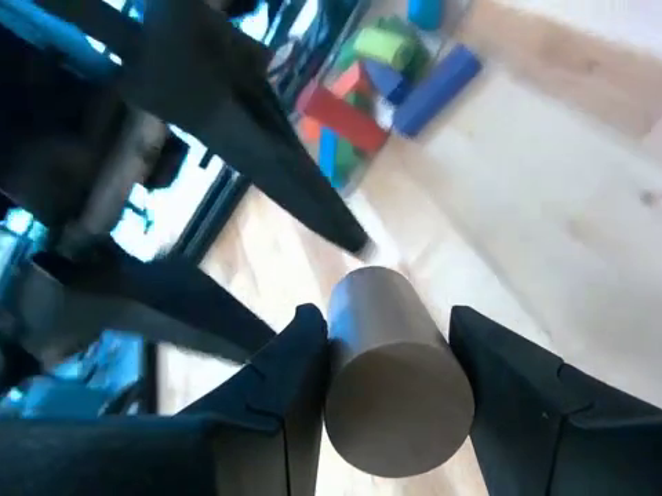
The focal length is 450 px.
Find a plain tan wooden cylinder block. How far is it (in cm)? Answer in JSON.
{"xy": [390, 372], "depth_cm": 8.5}
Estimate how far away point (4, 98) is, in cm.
12.2
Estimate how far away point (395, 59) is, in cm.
36.4
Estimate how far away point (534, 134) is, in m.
0.267
